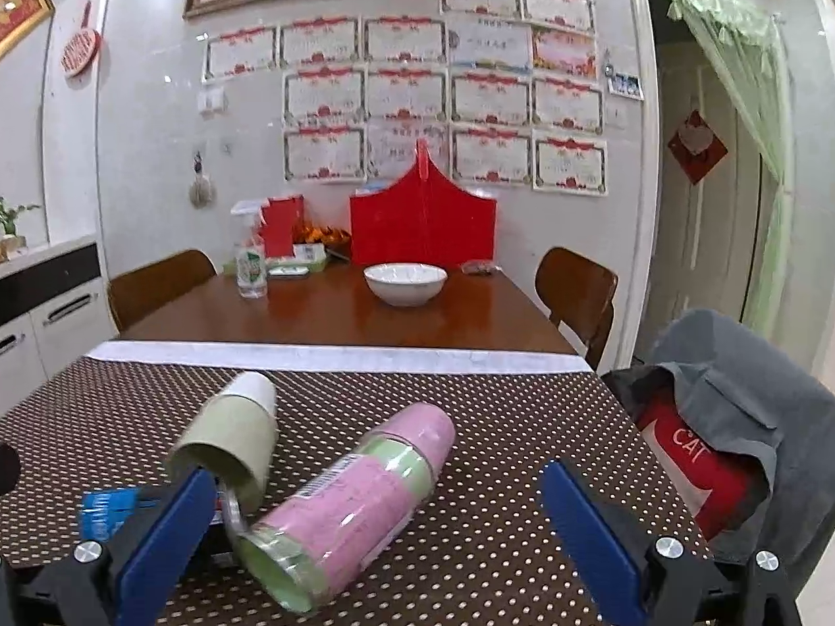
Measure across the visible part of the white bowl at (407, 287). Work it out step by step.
Real size ≈ 14.6 cm
Edge pixels: (369, 285), (443, 285)
Size in the image = 443 − 369 = 74 px
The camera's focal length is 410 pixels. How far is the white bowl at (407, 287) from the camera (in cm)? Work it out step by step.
Depth = focal length × real size / size in the image = 410 × 14.6 / 74 = 80.9 cm
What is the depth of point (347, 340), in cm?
64.5
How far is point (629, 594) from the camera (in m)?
0.060
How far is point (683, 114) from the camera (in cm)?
147.0
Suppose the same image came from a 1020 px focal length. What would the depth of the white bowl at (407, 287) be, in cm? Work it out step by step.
Depth = focal length × real size / size in the image = 1020 × 14.6 / 74 = 201.2 cm
